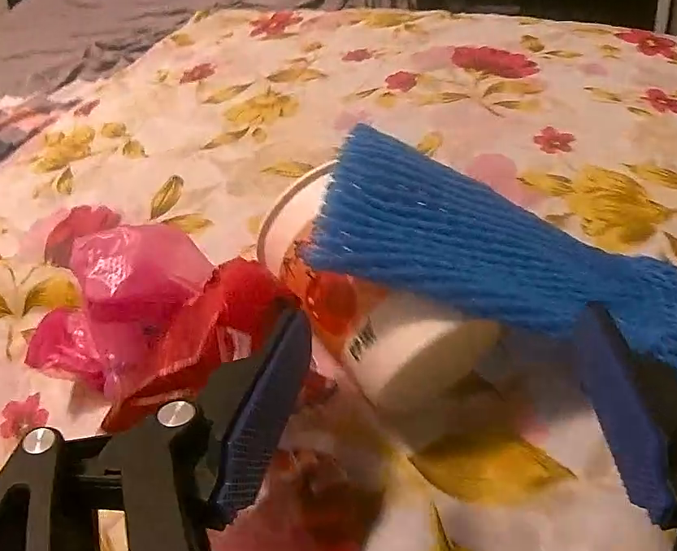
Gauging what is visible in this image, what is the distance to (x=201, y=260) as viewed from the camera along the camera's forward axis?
175 millimetres

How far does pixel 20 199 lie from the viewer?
342mm

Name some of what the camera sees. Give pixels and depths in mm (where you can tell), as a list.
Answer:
- white cup (418, 352): 152 mm
- pink plastic bag (134, 278): 151 mm
- red wrapper (207, 335): 138 mm
- blue foam net (492, 254)

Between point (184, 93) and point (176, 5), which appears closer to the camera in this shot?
point (184, 93)

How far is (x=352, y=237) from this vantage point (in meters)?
0.15

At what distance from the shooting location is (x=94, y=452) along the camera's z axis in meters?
0.08

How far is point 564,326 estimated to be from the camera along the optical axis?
15.8 centimetres

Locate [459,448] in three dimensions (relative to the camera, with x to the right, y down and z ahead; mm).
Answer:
(41, 64, 173)

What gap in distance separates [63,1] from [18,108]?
97.0cm

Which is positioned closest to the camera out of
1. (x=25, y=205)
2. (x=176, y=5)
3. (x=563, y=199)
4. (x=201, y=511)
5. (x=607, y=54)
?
(x=201, y=511)

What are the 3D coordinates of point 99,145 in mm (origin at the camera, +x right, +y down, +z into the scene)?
(-207, -99, 382)

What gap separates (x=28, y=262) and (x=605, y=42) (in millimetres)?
527

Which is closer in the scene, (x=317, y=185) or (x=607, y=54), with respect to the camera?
(x=317, y=185)

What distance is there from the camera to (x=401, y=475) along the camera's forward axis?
0.558 feet

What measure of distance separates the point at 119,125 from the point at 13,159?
0.388 feet

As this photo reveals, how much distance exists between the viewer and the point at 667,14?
0.92 metres

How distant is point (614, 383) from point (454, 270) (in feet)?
0.25

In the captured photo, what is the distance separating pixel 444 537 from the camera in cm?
15.1
